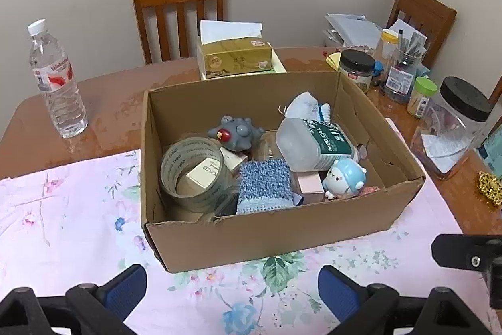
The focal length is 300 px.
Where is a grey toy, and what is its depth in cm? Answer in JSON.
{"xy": [236, 135], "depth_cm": 37.3}
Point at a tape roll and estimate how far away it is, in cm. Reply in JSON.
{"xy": [186, 153], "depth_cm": 37.9}
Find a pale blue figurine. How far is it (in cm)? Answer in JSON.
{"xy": [343, 180], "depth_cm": 31.8}
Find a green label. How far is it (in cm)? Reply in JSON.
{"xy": [328, 135], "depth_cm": 34.4}
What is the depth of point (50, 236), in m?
0.348
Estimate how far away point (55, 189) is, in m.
0.395
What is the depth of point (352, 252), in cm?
33.4
